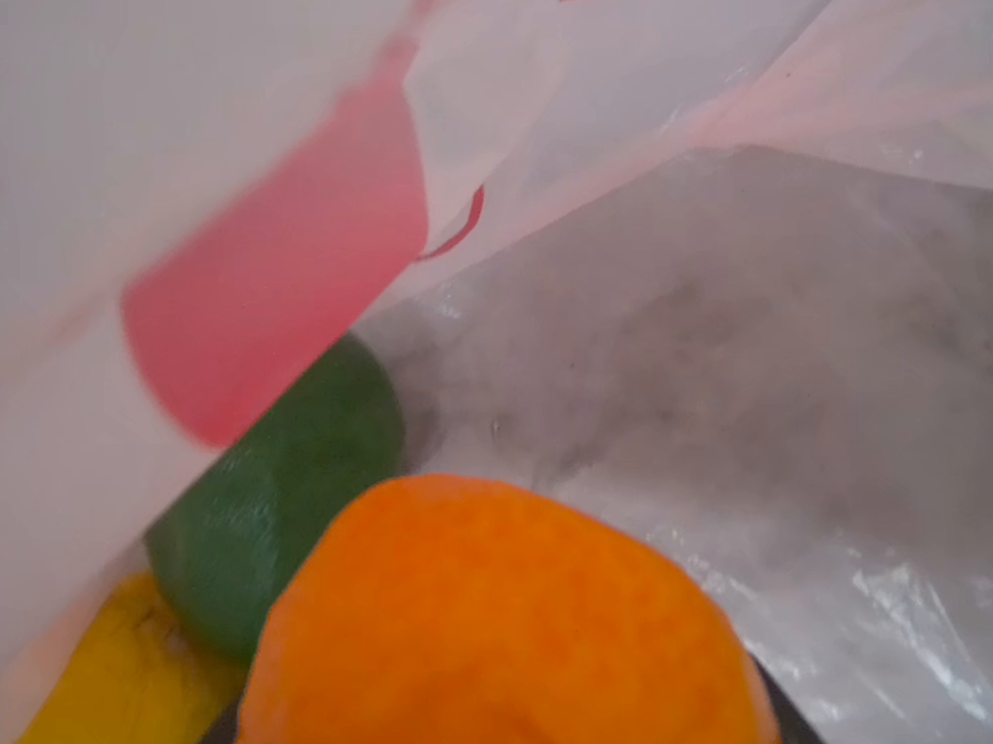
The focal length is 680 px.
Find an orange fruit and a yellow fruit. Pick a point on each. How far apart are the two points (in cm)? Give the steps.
Orange fruit: at (507, 737), depth ≈ 6.2 cm
Yellow fruit: at (137, 699), depth ≈ 16.0 cm
Difference in the image plane ≈ 10.2 cm
Depth difference = 16.0 - 6.2 = 9.8 cm
Straight-line distance = sqrt(difference in the image plane^2 + depth difference^2) = sqrt(10.2^2 + 9.8^2) = 14.1 cm
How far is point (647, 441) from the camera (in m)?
0.19
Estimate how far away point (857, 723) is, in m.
0.16
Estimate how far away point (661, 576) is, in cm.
7.2
